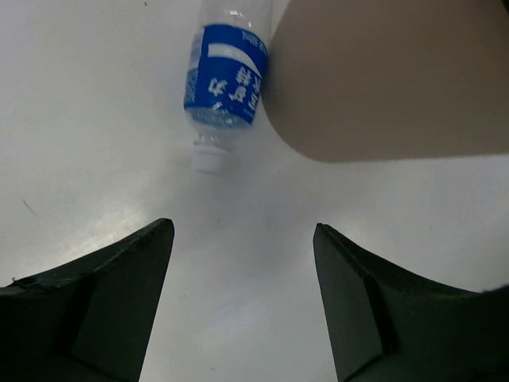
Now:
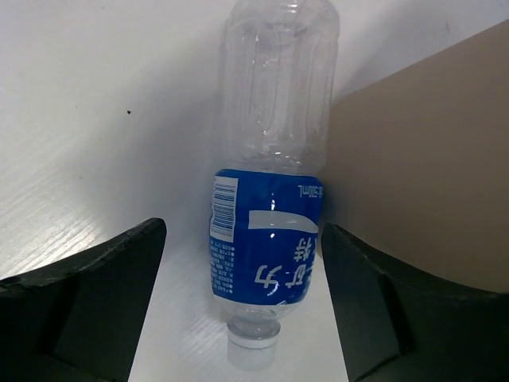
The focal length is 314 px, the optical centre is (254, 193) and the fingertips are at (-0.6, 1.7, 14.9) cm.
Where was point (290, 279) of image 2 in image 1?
[232, 92]
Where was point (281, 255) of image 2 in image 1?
[226, 74]
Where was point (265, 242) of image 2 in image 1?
[217, 64]
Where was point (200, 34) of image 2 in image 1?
out of view
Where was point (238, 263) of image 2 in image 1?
[199, 80]
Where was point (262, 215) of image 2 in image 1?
[216, 46]
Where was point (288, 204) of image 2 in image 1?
[233, 40]
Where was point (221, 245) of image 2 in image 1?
[192, 72]
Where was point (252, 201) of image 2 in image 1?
[212, 39]
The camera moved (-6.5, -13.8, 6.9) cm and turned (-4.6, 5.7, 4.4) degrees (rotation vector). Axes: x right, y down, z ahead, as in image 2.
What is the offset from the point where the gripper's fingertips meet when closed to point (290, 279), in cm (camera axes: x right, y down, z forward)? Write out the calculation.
In image 1: (232, 92)
Lens distortion: small
With the camera's turn undone = (232, 92) rotated by (4.6, -5.7, -4.4) degrees = (190, 65)
Disparity in y = 65 - 279 = -214 px
Pixels from centre = 65 - 193 = -128 px
Depth = (focal length * move down - pixels from centre * move ahead) / disparity = (314 * (-13.8) - (-128) * 6.9) / (-214) = (-4333.2 - (-883.2)) / (-214) = -3450 / (-214) = 16.1 cm
Right of the camera = (x - centre x) * depth / focal length = (290 - 254) * 16.1 / 314 = 1.8 cm
Down from the camera = (y - centre y) * depth / focal length = (279 - 193) * 16.1 / 314 = 4.4 cm
Offset = (right, down, depth) - fingertips = (1.8, 4.4, 16.1) - (-0.6, 1.7, 14.9) = (2.4, 2.7, 1.2) cm
Would closing now pinch that exact spot? no
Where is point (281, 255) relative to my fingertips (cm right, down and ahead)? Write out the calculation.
In image 1: (226, 74)
Lens distortion: small
With the camera's turn undone = (226, 74) rotated by (4.6, -5.7, -4.4) degrees = (182, 46)
Disparity in y = 46 - 255 = -209 px
Pixels from centre = 46 - 193 = -147 px
Depth = (focal length * move down - pixels from centre * move ahead) / disparity = (314 * (-13.8) - (-147) * 6.9) / (-209) = (-4333.2 - (-1014.3)) / (-209) = -3318.9 / (-209) = 15.9 cm
Right of the camera = (x - centre x) * depth / focal length = (281 - 254) * 15.9 / 314 = 1.4 cm
Down from the camera = (y - centre y) * depth / focal length = (255 - 193) * 15.9 / 314 = 3.1 cm
Offset = (right, down, depth) - fingertips = (1.4, 3.1, 15.9) - (-0.6, 1.7, 14.9) = (2.0, 1.4, 1.0) cm
Would closing now pinch that exact spot? maybe
